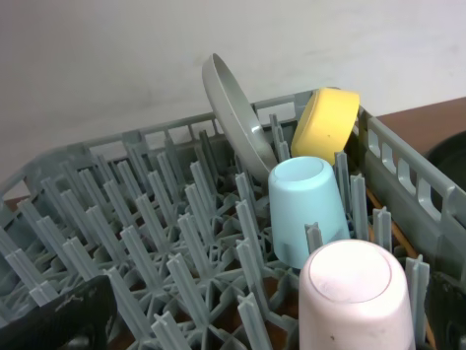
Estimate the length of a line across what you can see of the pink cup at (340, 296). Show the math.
True size ≈ 5.5 cm
Opposite edges: (299, 297), (407, 296)
Size in the image = sqrt((407 - 299)^2 + (297 - 296)^2) = 108 px
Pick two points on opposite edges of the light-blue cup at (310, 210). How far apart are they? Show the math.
True size ≈ 6.3 cm
Opposite edges: (271, 219), (340, 204)
Size in the image = sqrt((340 - 271)^2 + (219 - 204)^2) = 71 px
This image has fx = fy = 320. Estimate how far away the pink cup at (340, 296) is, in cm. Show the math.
Depth = focal length * true size / size in the image = 320 * 5.5 / 108 = 16.3 cm
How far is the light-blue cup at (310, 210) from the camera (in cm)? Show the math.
Depth = focal length * true size / size in the image = 320 * 6.3 / 71 = 28.4 cm
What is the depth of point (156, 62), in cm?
54.7
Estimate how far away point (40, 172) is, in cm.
48.5
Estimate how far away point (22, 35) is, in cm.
50.7
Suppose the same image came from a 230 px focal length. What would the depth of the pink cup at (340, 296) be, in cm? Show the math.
Depth = focal length * true size / size in the image = 230 * 5.5 / 108 = 11.7 cm
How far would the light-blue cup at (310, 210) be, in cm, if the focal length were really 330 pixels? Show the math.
Depth = focal length * true size / size in the image = 330 * 6.3 / 71 = 29.3 cm
